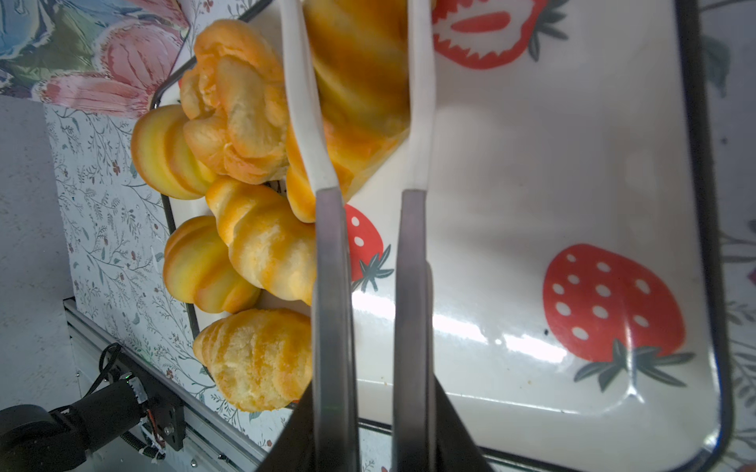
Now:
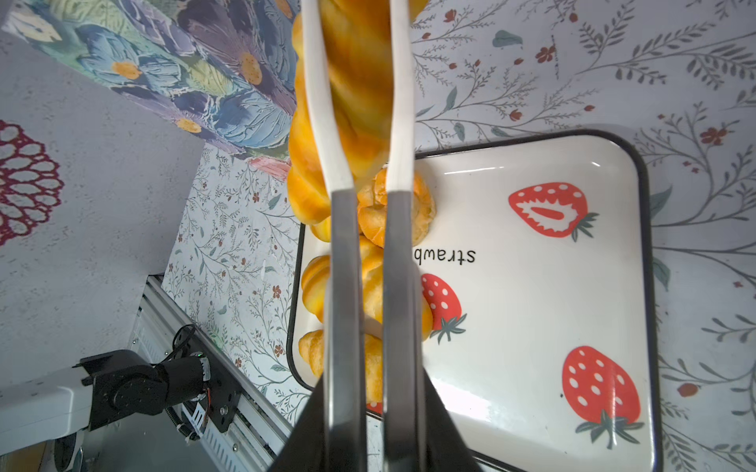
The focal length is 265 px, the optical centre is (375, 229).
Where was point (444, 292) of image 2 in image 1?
[355, 221]
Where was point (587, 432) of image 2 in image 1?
[593, 377]
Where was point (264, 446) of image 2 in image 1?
[220, 456]
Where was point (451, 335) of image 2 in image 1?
[377, 282]
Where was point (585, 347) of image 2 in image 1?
[576, 247]
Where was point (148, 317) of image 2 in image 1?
[79, 345]
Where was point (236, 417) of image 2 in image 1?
[188, 430]
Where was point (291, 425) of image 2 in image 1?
[238, 430]
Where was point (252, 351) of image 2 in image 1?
[177, 357]
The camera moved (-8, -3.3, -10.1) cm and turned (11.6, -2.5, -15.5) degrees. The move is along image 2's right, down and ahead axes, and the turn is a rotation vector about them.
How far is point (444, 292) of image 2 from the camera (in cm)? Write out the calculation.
Match in image 1: (355, 221)
Lens distortion: small
With the camera's turn undone = (355, 221) rotated by (-11.6, 2.5, 15.5) degrees = (362, 271)
Parallax in x = 362 - 444 = -82 px
Pixels from centre = 362 - 375 = -13 px
Depth = (focal length · move right - pixels from centre · move ahead) / parallax = (265 · (-8) - (-13) · (-10.1)) / (-82) = (-2120 - 131.3) / (-82) = -2251.3 / (-82) = 27.5 cm
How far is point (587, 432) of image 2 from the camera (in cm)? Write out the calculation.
Match in image 1: (593, 377)
Lens distortion: small, but non-square pixels can throw off triangulation
Depth ≈ 20.0 cm
